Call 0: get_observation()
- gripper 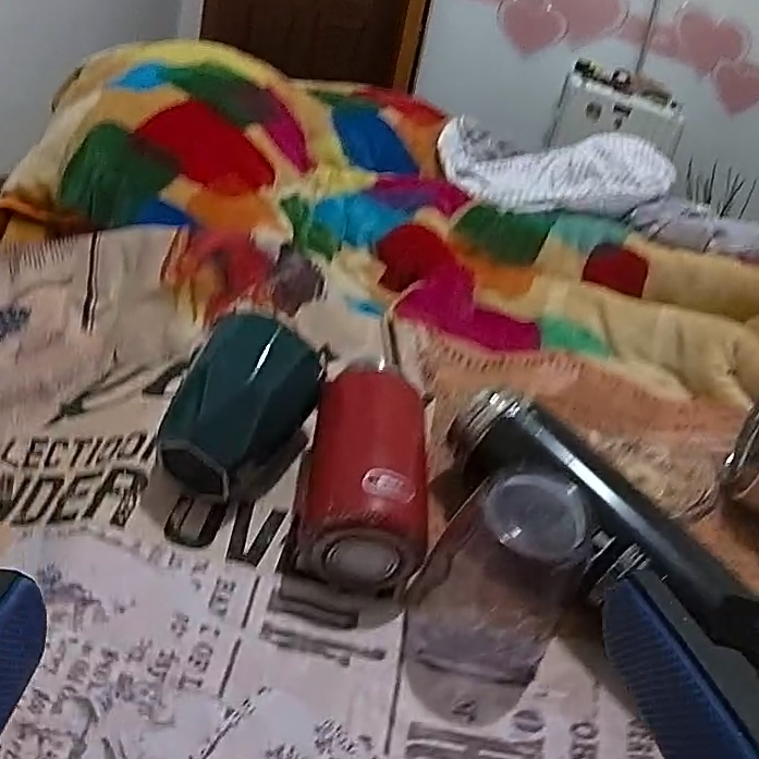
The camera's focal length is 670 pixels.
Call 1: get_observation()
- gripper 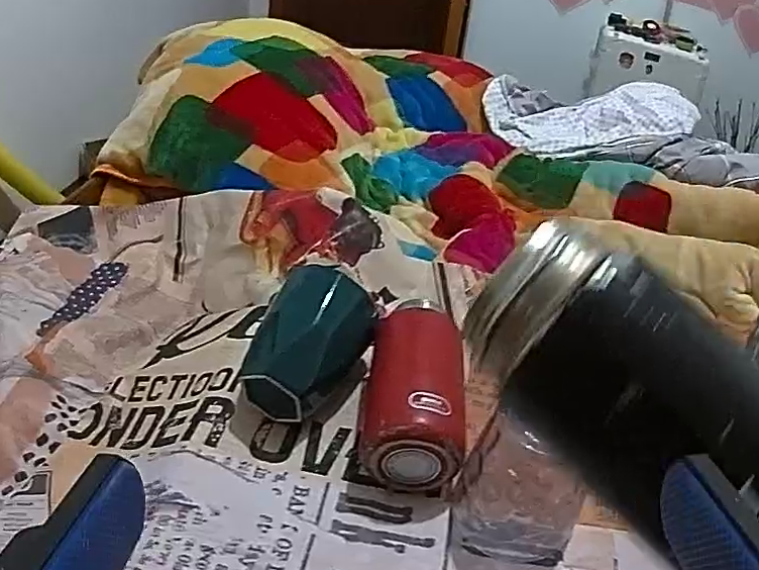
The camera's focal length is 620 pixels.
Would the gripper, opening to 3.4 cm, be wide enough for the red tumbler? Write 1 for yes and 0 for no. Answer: 0
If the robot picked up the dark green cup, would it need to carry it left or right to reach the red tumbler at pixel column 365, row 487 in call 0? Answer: Right.
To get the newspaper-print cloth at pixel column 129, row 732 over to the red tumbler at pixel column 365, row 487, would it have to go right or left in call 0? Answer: Right.
